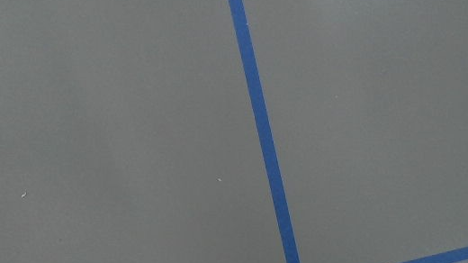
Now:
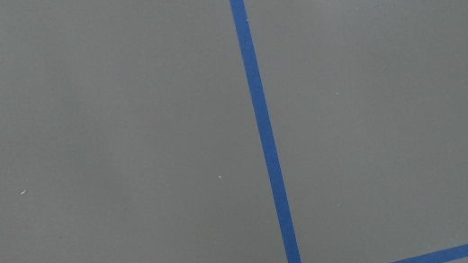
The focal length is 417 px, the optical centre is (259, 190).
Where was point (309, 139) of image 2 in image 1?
[308, 142]
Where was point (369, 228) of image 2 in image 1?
[368, 231]
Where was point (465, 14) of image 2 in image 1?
[464, 18]
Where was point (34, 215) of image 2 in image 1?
[35, 218]
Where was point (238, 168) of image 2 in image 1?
[238, 171]
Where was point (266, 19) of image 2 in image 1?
[266, 23]
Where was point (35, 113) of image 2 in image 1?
[36, 117]
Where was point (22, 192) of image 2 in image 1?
[23, 195]
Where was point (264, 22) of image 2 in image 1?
[263, 25]
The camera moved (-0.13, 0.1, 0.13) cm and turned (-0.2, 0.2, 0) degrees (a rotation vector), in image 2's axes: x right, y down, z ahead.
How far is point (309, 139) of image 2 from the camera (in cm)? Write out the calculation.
Same point in image 1: (308, 142)
Lens distortion: small
Without the rotation = (308, 142) rotated by (0.2, -0.2, 0) degrees = (307, 141)
Parallax in x = 307 - 309 = -2 px, too small to triangulate
Estimated depth ≈ 32.2 cm
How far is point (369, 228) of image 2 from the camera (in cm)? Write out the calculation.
Same point in image 1: (368, 231)
Lens distortion: small
Without the rotation = (368, 231) rotated by (0.2, -0.2, 0) degrees = (366, 229)
Parallax in x = 366 - 369 = -3 px, too small to triangulate
Estimated depth ≈ 32.9 cm
